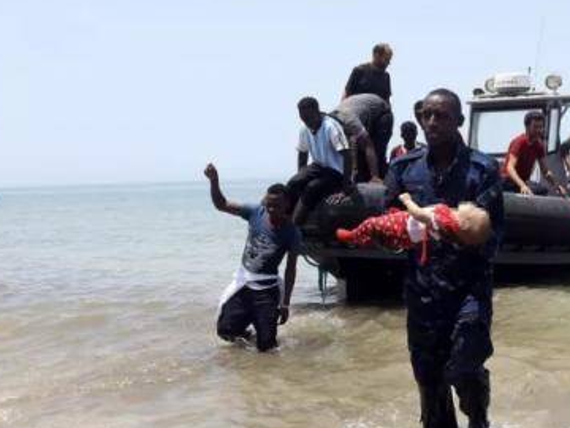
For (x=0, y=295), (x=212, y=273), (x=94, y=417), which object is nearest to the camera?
(x=94, y=417)

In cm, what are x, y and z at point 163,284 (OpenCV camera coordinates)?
(-169, 99, 1360)

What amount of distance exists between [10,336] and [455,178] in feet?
19.8

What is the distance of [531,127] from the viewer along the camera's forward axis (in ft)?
30.5

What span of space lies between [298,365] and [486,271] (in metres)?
3.10

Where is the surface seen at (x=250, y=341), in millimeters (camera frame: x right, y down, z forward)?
(-286, 1076, 8101)

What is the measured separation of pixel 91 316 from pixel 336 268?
103 inches

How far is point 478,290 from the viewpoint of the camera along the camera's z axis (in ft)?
13.6

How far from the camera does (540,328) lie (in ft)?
26.2

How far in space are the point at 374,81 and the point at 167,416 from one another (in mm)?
4560

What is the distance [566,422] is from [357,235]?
185 cm

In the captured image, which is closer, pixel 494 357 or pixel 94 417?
pixel 94 417

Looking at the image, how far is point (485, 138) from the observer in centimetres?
1189

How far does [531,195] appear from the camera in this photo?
982cm

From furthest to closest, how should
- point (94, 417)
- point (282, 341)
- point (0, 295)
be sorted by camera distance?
point (0, 295), point (282, 341), point (94, 417)

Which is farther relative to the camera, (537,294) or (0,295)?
(0,295)

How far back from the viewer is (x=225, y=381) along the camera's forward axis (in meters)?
6.56

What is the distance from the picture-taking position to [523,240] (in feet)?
32.8

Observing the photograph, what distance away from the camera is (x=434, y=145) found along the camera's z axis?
4.15m

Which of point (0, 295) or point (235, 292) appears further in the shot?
point (0, 295)

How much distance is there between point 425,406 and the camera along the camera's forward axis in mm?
4370

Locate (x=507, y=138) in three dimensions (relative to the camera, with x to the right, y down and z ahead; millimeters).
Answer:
(2742, -928, 11794)

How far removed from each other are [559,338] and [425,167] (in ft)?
12.5
